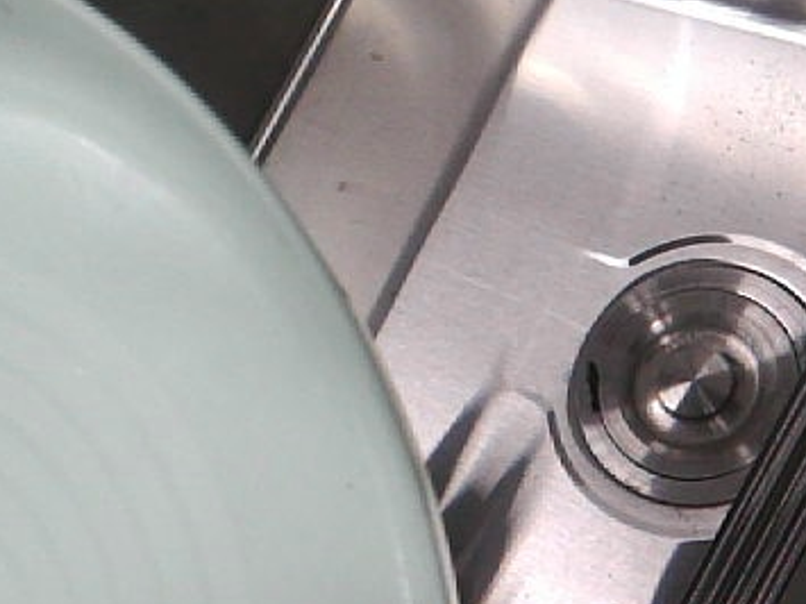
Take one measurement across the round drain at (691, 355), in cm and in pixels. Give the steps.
Real span ≈ 11.4 cm
Opposite edges: (636, 493), (737, 240)
Span in the image = sqrt((737 - 636)^2 + (493 - 240)^2) = 272 px
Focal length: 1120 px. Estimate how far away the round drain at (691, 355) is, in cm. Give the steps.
Depth = focal length * real span / span in the image = 1120 * 11.4 / 272 = 46.9 cm
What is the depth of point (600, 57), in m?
0.514
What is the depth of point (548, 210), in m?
0.507
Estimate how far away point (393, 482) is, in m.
0.119
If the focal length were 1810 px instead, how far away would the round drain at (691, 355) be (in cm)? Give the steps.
Depth = focal length * real span / span in the image = 1810 * 11.4 / 272 = 75.9 cm
